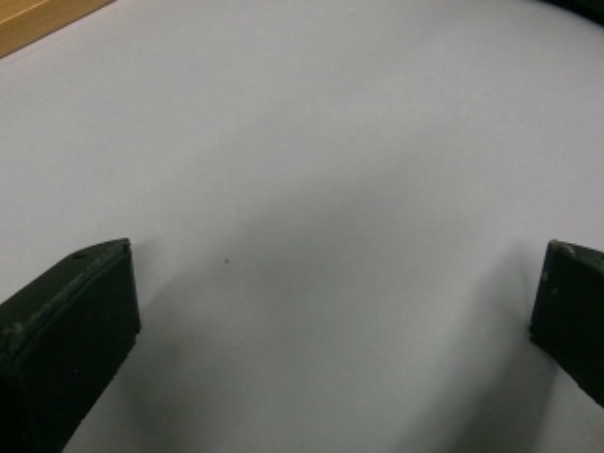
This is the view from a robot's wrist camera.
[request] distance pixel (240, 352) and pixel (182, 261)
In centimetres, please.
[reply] approx 2.9 cm
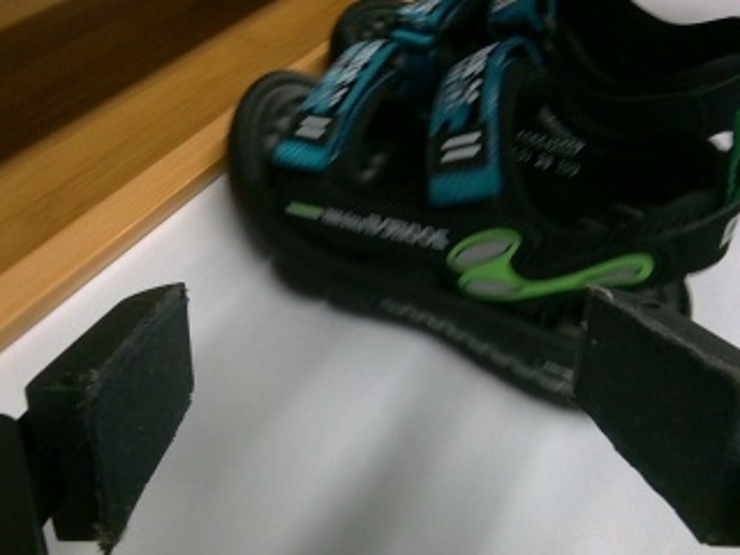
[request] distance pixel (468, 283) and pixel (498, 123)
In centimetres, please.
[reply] approx 5.0 cm
